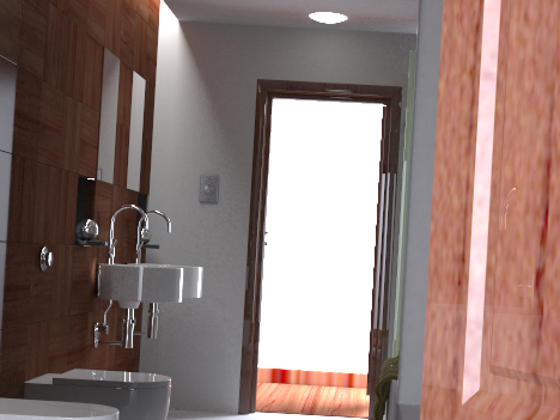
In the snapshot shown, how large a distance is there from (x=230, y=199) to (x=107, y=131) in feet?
1.67

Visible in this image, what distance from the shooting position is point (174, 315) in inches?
151

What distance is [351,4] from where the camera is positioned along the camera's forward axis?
3.84 m

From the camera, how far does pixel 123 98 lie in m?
3.88

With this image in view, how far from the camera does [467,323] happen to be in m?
1.03

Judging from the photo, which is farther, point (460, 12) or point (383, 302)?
point (383, 302)

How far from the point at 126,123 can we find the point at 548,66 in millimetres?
3048

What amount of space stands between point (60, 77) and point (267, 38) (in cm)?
76

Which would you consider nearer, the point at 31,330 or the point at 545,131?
the point at 545,131

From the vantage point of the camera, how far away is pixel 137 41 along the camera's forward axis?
3.89 meters

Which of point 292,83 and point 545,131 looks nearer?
point 545,131

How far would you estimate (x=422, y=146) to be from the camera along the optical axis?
381 cm

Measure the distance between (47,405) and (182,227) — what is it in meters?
0.79

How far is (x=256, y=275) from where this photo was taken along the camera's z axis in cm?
382

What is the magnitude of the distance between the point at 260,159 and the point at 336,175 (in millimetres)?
281

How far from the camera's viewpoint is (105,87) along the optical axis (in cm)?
389

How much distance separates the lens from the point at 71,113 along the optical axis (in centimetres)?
390

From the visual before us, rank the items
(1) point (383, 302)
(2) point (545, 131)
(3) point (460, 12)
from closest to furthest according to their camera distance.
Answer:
(2) point (545, 131), (3) point (460, 12), (1) point (383, 302)

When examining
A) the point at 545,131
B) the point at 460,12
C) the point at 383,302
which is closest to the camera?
the point at 545,131

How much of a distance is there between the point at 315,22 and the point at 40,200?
1.18m

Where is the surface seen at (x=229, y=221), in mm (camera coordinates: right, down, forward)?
(-181, 44, 3835)

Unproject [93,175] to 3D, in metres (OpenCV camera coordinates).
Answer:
(-0.67, -0.12, 3.88)

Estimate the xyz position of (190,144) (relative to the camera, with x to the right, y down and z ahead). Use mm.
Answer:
(-319, -236, 3859)
